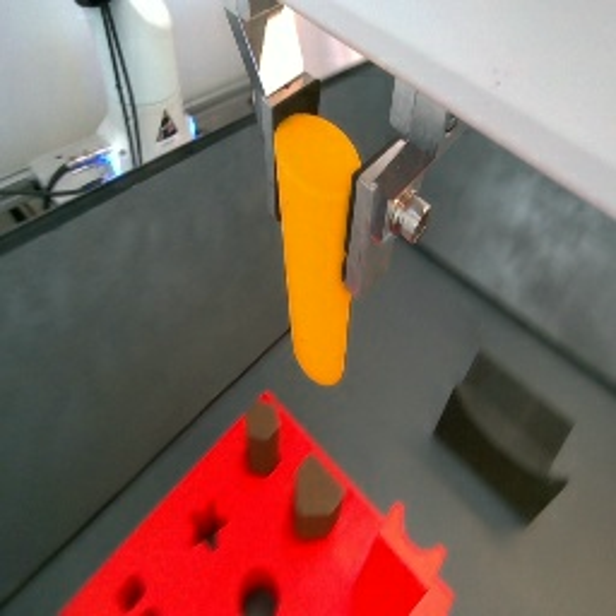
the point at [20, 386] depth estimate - 34.8 cm
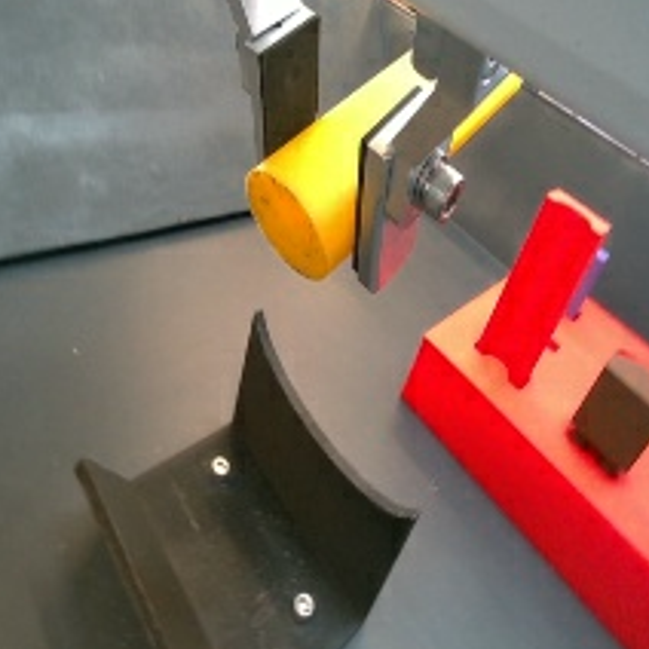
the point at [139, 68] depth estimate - 41.0 cm
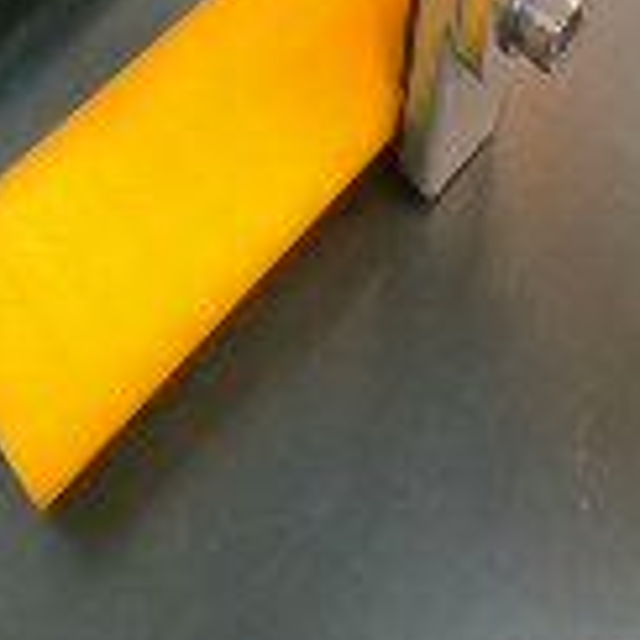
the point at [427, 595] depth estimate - 11.5 cm
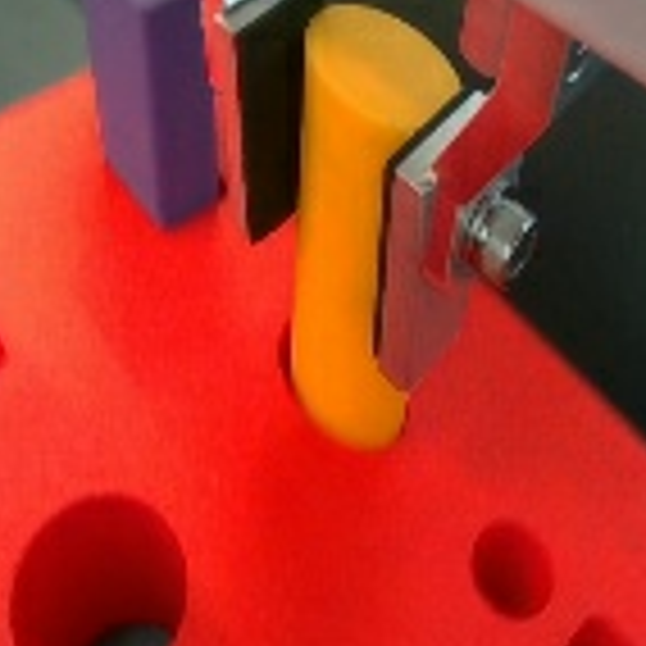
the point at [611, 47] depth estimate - 7.2 cm
